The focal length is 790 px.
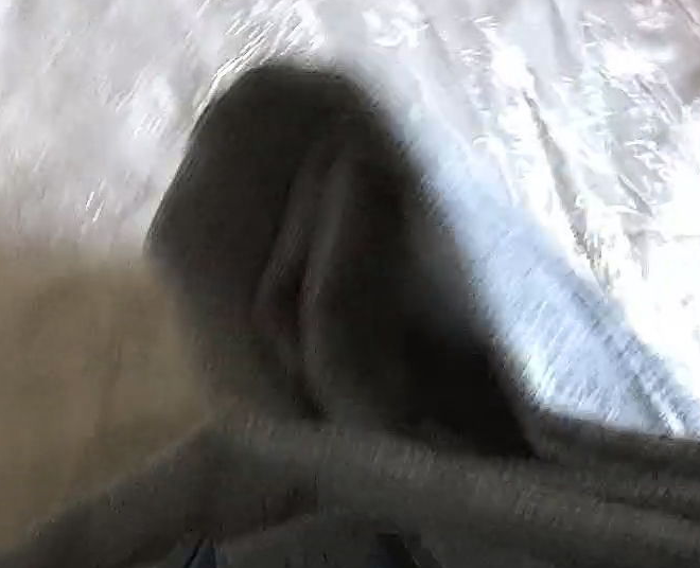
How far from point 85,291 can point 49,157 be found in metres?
0.045

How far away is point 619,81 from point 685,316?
0.478ft

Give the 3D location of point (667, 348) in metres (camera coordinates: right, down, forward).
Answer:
(0.147, 0.027, 0.347)

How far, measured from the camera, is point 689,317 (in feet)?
1.201

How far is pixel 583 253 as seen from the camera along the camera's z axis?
0.349 m

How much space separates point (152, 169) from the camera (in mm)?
245

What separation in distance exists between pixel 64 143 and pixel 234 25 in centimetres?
9.3

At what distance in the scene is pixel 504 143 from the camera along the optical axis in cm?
34.9

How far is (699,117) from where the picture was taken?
0.451 meters

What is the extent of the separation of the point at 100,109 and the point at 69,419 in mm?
103

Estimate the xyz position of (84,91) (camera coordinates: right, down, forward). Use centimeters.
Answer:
(-8.5, -6.4, 24.4)

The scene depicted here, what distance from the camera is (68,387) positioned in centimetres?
20.3

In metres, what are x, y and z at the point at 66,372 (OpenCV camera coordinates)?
(-0.077, 0.023, 0.204)

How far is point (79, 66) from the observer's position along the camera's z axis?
24.8cm

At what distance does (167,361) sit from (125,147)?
7.3 centimetres

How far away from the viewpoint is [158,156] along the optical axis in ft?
0.816

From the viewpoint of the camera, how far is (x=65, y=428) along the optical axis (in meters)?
0.197
